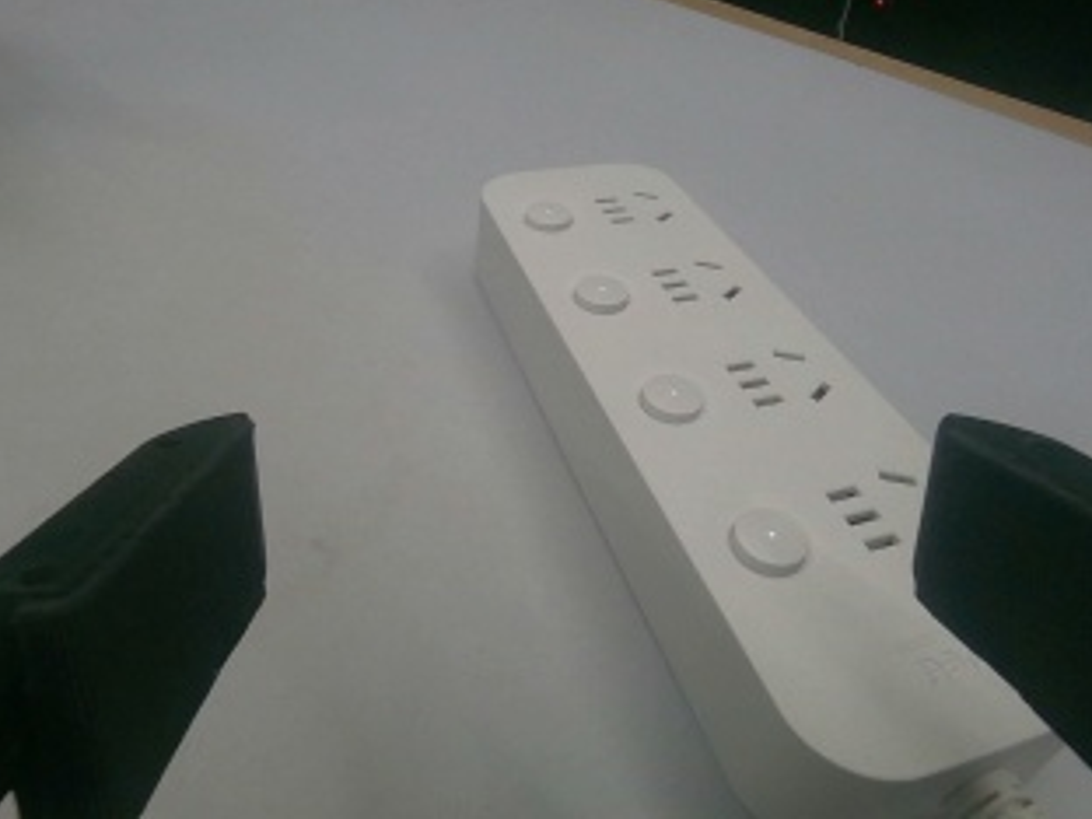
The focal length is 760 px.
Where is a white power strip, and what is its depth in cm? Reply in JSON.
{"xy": [747, 460], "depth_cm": 16.3}
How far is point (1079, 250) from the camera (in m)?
0.31
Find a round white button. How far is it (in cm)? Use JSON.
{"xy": [768, 540], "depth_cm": 14.7}
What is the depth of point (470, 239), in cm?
28.2
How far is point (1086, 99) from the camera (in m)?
1.62
